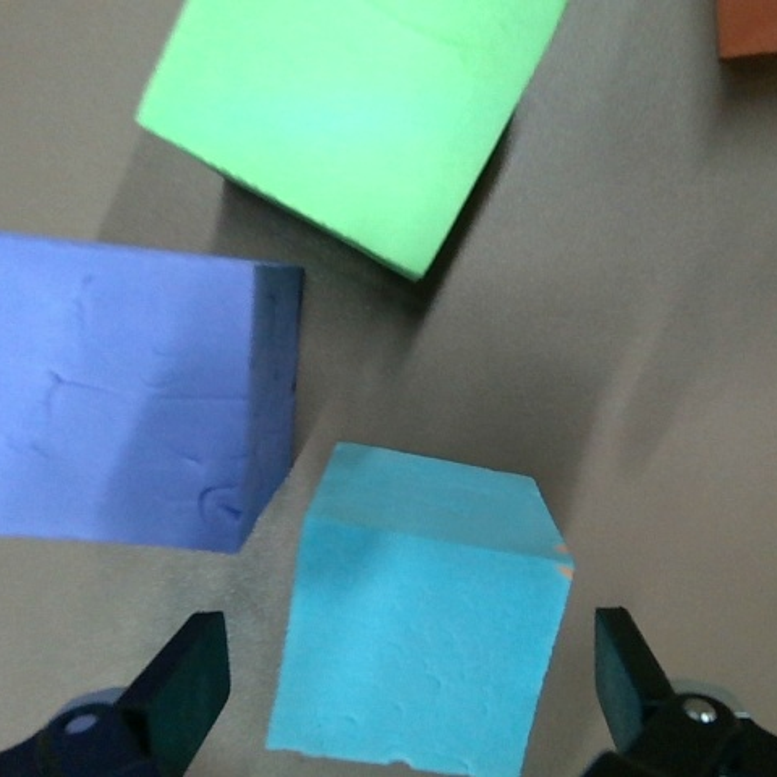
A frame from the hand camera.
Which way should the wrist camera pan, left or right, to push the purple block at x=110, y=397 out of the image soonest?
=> right
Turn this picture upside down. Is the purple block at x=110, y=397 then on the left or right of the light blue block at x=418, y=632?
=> right
